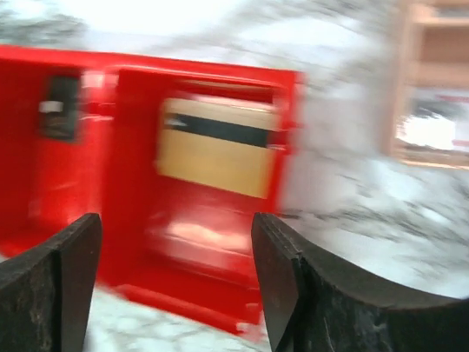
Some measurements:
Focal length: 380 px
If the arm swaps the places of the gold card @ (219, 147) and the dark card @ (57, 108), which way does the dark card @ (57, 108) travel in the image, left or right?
right

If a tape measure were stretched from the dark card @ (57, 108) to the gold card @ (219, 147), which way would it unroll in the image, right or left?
right

